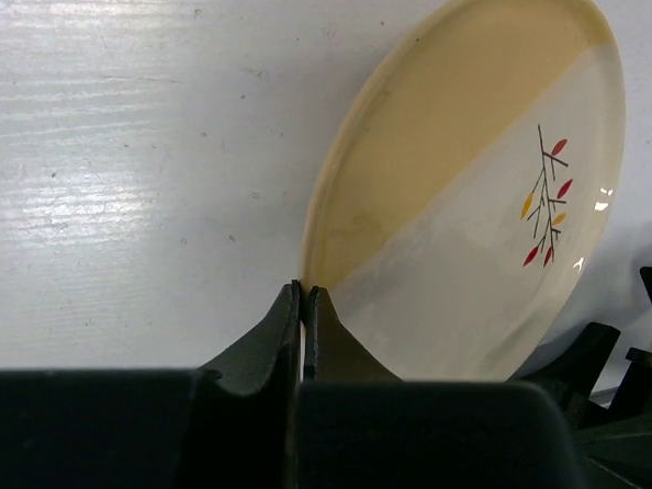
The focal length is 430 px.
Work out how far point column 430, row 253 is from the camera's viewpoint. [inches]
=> approx. 7.6 inches
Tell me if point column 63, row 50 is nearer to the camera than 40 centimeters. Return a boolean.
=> true
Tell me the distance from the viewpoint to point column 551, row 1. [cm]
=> approx. 16.4 centimeters
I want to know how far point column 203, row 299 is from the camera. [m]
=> approx. 0.220 meters
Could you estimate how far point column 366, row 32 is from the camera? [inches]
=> approx. 7.5 inches
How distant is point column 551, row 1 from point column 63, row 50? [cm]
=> approx. 19.1 centimeters
